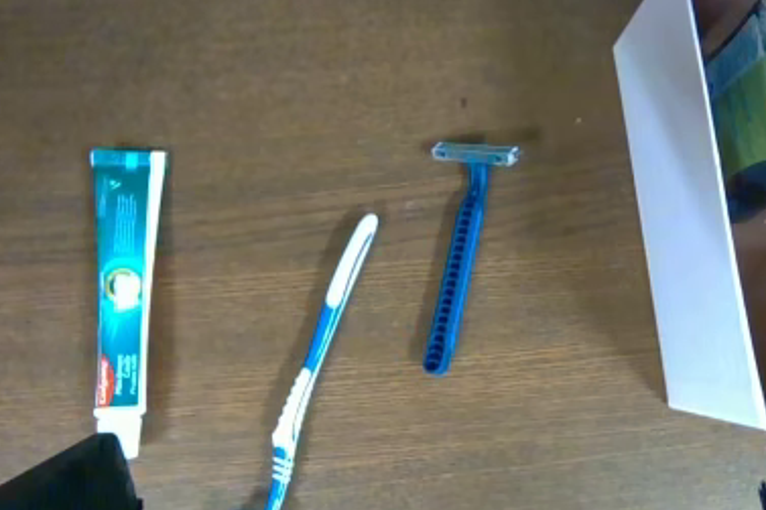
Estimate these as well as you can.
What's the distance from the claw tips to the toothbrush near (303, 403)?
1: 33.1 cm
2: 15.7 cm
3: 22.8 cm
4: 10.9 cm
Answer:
3: 22.8 cm
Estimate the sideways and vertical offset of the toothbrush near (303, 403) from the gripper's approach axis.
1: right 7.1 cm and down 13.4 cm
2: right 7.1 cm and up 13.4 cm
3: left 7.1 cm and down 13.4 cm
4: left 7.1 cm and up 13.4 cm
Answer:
3: left 7.1 cm and down 13.4 cm
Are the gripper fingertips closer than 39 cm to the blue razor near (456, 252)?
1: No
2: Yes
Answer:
2: Yes
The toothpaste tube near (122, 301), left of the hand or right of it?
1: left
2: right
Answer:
1: left
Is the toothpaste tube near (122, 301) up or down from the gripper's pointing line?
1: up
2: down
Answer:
2: down
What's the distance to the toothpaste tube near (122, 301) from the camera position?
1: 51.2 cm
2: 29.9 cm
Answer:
2: 29.9 cm
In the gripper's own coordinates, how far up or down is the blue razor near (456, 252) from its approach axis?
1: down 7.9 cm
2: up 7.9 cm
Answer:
1: down 7.9 cm
